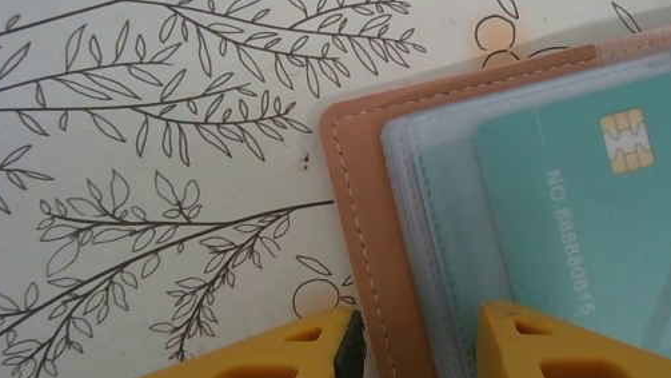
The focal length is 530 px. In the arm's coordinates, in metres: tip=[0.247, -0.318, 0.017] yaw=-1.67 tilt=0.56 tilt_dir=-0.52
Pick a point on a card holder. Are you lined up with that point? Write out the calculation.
Card holder: pixel (354, 217)
Where the gripper would land: (412, 323)
Gap right in the image ≈ -0.010 m
Gap up in the image ≈ 0.020 m
Image right, in the arm's axes = (cos(yaw), sin(yaw)) = (cos(-1.67), sin(-1.67)) = (-0.099, -0.995)
Image up, in the arm's axes = (-sin(yaw), cos(yaw)) = (0.995, -0.099)
Move = gap right × image right + gap up × image up = -0.010 × (-0.099, -0.995) + 0.020 × (0.995, -0.099) = (0.021, 0.008) m
Goal = tip + move = (0.247, -0.318) + (0.021, 0.008) = (0.268, -0.310) m
Distance to move = √(0.021² + 0.008²) = 0.022 m
Lined up (within 0.02 m)? 0.022 ≥ 0.02, so no
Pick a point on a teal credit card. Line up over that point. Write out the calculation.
Teal credit card: pixel (614, 230)
Where the gripper would land: (412, 323)
Gap right in the image ≈ 0.038 m
Gap up in the image ≈ 0.016 m
Image right, in the arm's axes = (cos(yaw), sin(yaw)) = (cos(-1.67), sin(-1.67)) = (-0.099, -0.995)
Image up, in the arm's axes = (-sin(yaw), cos(yaw)) = (0.995, -0.099)
Move = gap right × image right + gap up × image up = 0.038 × (-0.099, -0.995) + 0.016 × (0.995, -0.099) = (0.012, -0.039) m
Goal = tip + move = (0.247, -0.318) + (0.012, -0.039) = (0.259, -0.357) m
Distance to move = √(0.012² + (-0.039)²) = 0.041 m
Lined up to begin with (within 0.02 m)? 0.041 ≥ 0.02, so no
